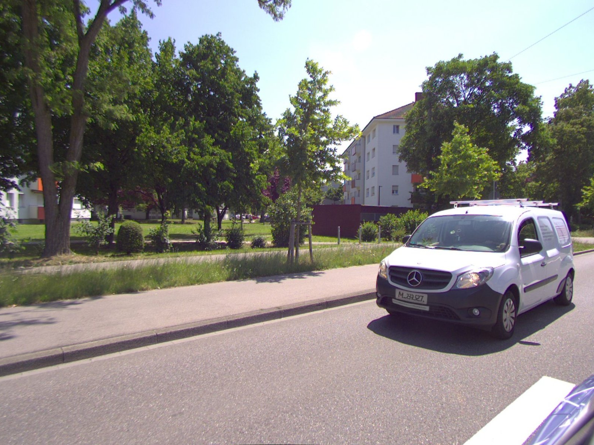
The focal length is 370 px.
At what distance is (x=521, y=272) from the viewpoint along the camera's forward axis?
16.6 ft

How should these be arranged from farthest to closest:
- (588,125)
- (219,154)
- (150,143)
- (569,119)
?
(569,119) > (588,125) > (219,154) > (150,143)

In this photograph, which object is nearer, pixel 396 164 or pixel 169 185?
pixel 169 185

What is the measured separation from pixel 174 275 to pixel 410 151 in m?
25.9

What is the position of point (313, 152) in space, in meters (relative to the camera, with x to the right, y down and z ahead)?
(0.41, -1.71, 9.36)

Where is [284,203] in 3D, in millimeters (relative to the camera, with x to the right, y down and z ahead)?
(-609, -881, 17361)

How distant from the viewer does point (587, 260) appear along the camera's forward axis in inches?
576

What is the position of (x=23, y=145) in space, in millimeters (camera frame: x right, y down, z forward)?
(-10069, -2717, 13018)

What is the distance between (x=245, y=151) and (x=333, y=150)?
793 centimetres

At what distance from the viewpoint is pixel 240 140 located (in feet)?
57.8

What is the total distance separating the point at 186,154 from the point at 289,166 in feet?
22.4

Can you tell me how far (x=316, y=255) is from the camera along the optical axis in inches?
425

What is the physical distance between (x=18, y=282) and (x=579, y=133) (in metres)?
48.0

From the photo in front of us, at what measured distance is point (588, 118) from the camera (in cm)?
4047

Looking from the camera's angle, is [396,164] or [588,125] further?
[396,164]

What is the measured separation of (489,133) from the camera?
2821cm

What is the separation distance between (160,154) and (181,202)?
199 cm

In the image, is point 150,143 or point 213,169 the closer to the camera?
point 150,143

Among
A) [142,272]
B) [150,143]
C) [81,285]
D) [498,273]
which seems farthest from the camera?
[150,143]

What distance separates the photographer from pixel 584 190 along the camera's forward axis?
137ft

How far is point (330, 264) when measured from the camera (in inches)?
407

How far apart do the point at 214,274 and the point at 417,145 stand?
24323 millimetres

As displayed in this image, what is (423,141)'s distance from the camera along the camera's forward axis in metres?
27.6
